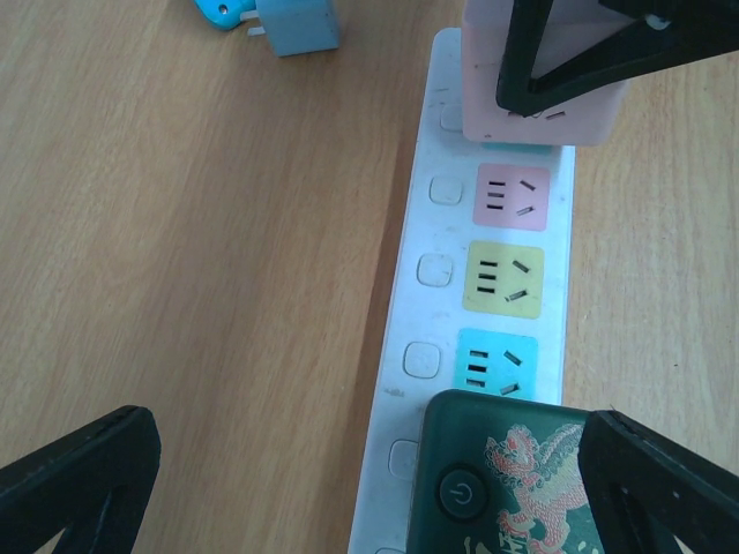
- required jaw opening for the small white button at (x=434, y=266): 1.6 cm
